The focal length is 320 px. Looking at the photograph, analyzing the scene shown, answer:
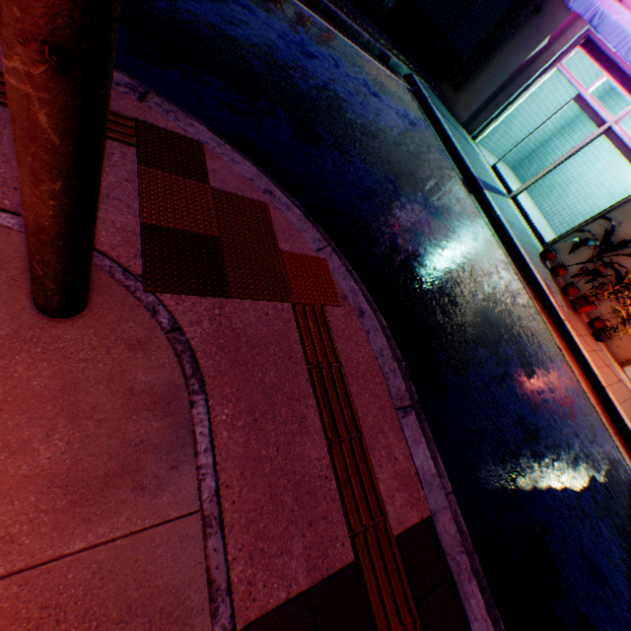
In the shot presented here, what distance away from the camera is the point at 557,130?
10742 mm

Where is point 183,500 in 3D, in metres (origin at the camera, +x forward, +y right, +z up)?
(1.43, -0.60, -0.84)

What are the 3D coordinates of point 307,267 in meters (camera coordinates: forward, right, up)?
(2.65, -0.07, 0.40)

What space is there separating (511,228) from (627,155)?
296 centimetres

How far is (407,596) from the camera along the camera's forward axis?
1805mm

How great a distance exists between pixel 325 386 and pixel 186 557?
1.17 meters

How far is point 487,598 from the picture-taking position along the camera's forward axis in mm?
2375

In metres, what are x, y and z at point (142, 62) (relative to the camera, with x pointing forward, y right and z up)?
(3.03, -1.66, 2.43)

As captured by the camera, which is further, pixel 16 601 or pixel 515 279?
pixel 515 279

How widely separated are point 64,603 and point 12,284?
4.29 ft

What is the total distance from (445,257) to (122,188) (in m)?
4.42

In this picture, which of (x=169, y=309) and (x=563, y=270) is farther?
(x=563, y=270)

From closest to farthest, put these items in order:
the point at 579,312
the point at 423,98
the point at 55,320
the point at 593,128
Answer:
the point at 55,320
the point at 579,312
the point at 423,98
the point at 593,128

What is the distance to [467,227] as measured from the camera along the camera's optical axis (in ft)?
20.9

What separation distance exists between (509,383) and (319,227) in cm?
326

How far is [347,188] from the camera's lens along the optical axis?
4.20 meters

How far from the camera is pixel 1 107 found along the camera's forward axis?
1.80 m

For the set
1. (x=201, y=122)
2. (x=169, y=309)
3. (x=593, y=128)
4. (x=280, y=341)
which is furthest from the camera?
(x=593, y=128)

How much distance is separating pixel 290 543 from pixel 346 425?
750 millimetres

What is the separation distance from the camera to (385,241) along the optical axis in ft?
13.5

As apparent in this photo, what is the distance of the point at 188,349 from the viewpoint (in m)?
1.77

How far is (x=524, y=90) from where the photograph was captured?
8906 millimetres

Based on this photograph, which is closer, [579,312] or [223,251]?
[223,251]
